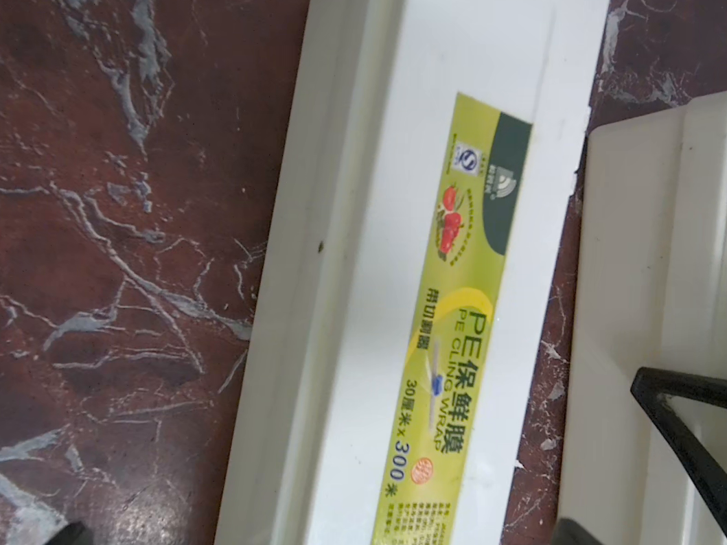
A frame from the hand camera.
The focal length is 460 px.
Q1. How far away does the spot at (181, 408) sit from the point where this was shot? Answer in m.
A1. Approx. 0.192 m

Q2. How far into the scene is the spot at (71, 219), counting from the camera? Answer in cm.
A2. Approx. 16.7 cm

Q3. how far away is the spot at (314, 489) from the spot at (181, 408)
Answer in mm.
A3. Approx. 94 mm

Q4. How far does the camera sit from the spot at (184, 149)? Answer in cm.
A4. Approx. 18.5 cm

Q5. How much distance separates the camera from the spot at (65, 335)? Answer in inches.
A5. Approx. 6.6 in

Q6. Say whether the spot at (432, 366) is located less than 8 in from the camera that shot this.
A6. Yep

